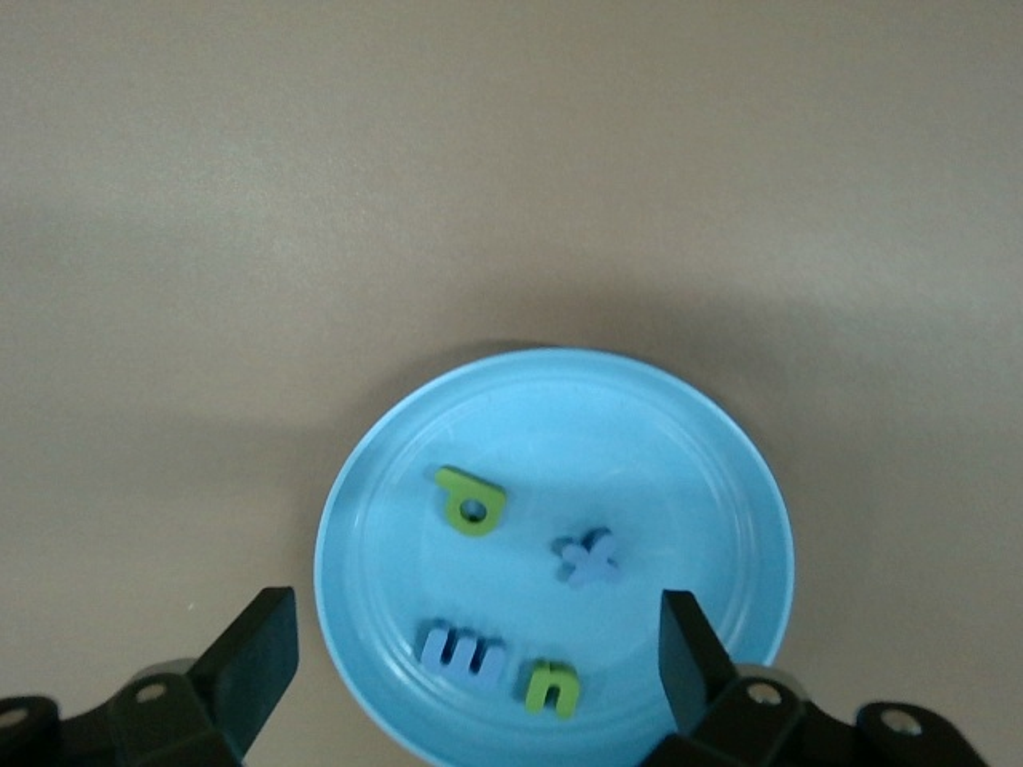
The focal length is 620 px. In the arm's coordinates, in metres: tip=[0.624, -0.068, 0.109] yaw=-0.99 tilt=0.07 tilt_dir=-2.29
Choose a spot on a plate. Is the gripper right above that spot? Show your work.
Plate: at (721, 478)
Going straight down, the gripper lands at: (488, 499)
Error right in the image ≈ 0.100 m
Error up in the image ≈ 0.006 m
Image right, in the arm's axes = (cos(yaw), sin(yaw)) = (cos(-0.99), sin(-0.99)) = (0.549, -0.836)
Image up, in the arm's axes = (-sin(yaw), cos(yaw)) = (0.836, 0.549)
Move = error right × image right + error up × image up = 0.100 × (0.549, -0.836) + 0.006 × (0.836, 0.549) = (0.060, -0.080) m
Goal = tip + move = (0.624, -0.068) + (0.060, -0.080) = (0.684, -0.148) m
Length of the move = √(0.060² + (-0.080)²) = 0.100 m
Lined up (within 0.02 m)? 0.100 ≥ 0.02, so no
